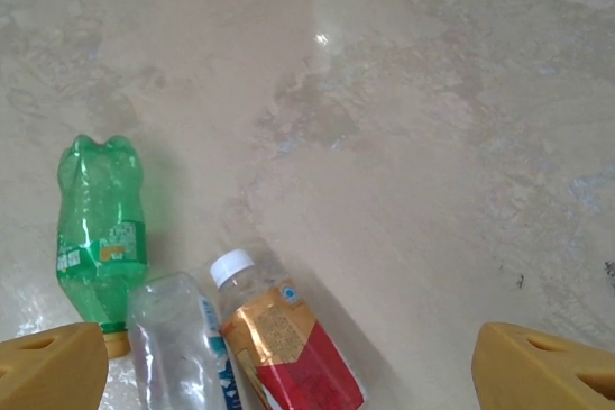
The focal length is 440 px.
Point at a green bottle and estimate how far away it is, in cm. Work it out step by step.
Position in the image: (102, 265)
Edges: (58, 246), (145, 247)
Size in the image = sqrt((145 - 58)^2 + (247 - 246)^2) = 87 px
True size: about 5.9 cm
Distance from the camera = focal length * true size / size in the image = 440 * 5.9 / 87 = 29.8 cm
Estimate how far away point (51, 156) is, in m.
0.395
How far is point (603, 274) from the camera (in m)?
0.336
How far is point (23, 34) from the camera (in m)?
0.455
